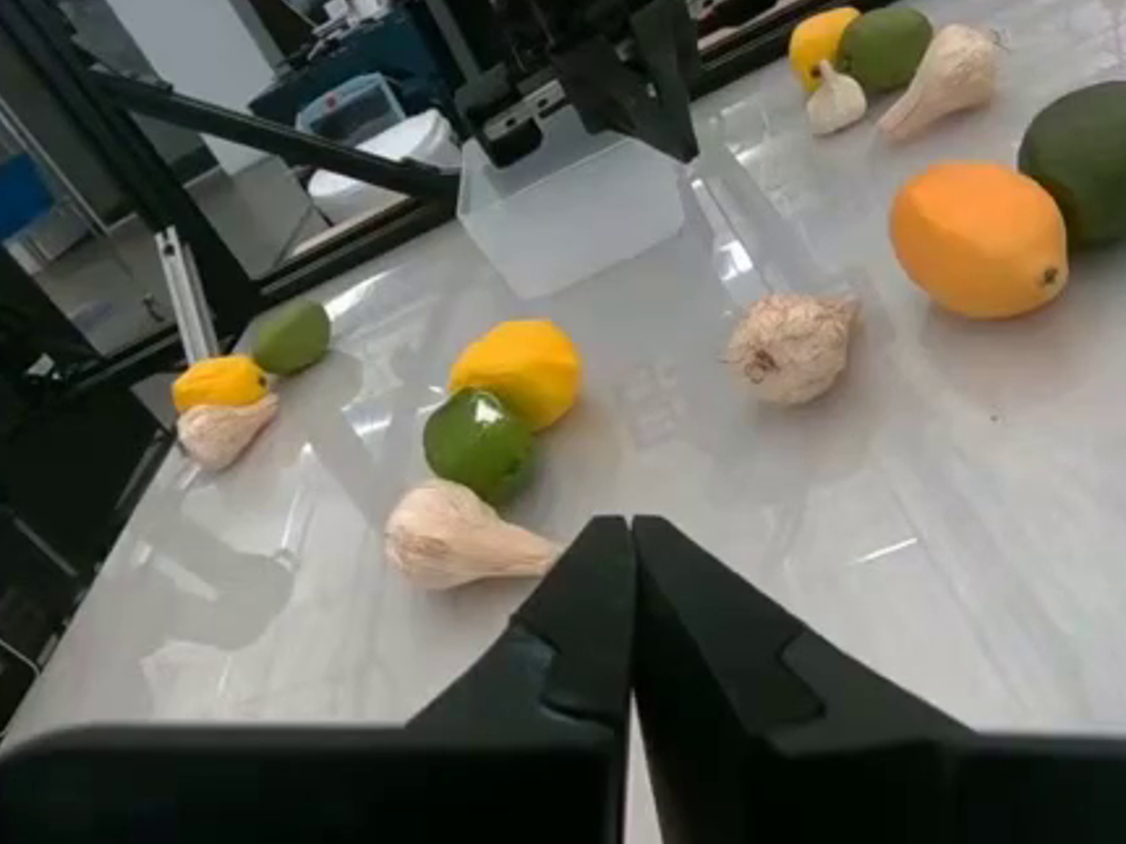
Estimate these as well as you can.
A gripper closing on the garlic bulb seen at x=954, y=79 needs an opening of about 3.3 centimeters.
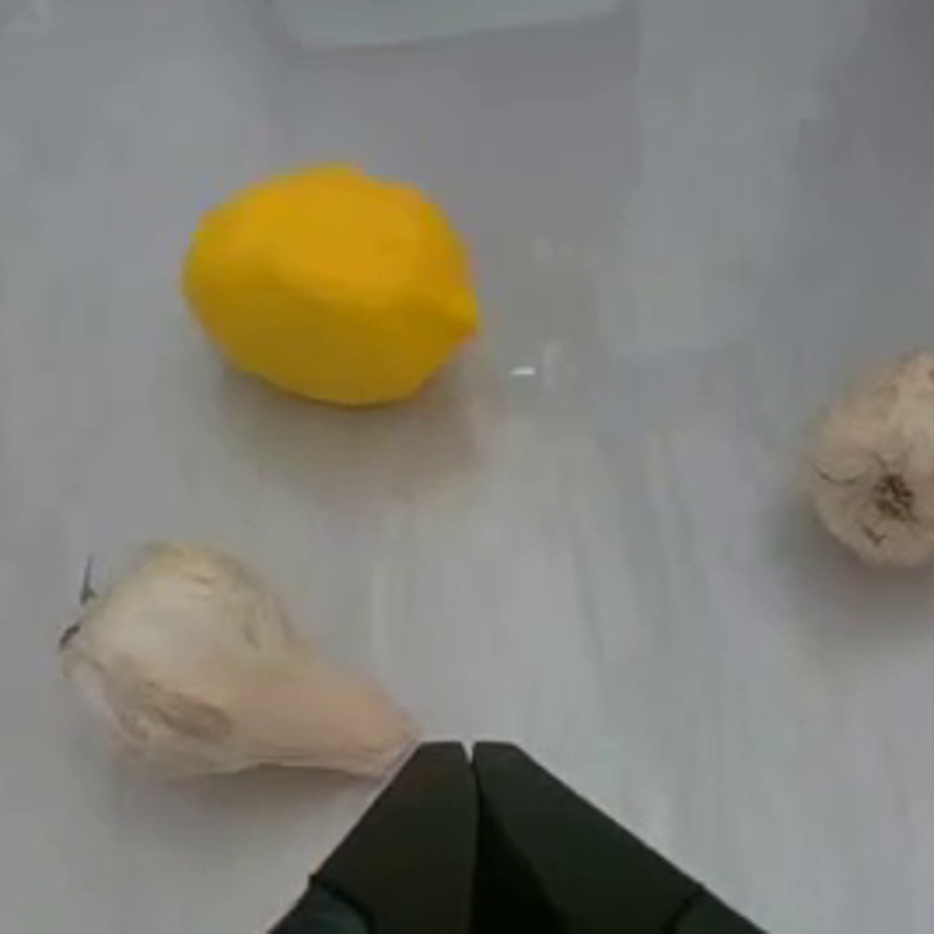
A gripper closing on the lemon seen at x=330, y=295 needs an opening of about 6.6 centimeters.
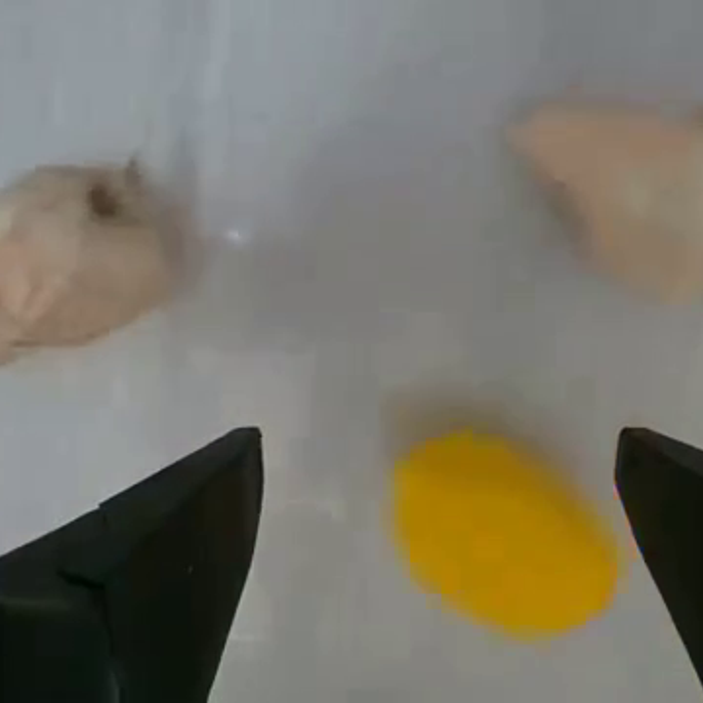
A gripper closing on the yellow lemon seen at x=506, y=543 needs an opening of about 4.5 centimeters.
